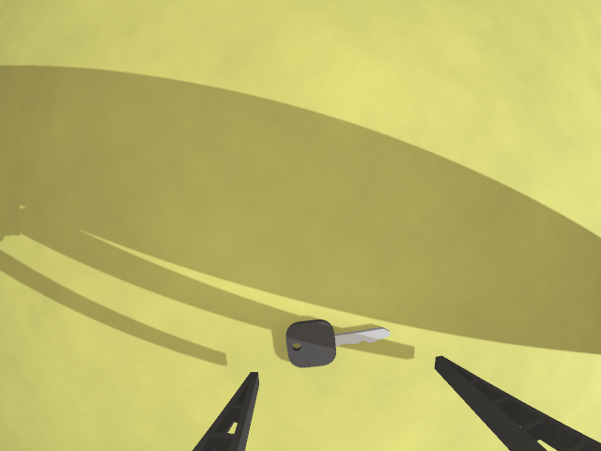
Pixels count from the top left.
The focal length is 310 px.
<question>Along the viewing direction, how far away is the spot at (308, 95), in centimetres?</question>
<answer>13.6 centimetres</answer>
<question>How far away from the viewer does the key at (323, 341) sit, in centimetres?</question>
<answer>13.2 centimetres</answer>
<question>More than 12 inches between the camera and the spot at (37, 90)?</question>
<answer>no</answer>
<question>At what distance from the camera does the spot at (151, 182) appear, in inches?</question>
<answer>5.4 inches</answer>
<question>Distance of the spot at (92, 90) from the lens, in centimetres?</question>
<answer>13.8 centimetres</answer>
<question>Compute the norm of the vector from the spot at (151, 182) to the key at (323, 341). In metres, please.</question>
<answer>0.110 metres</answer>
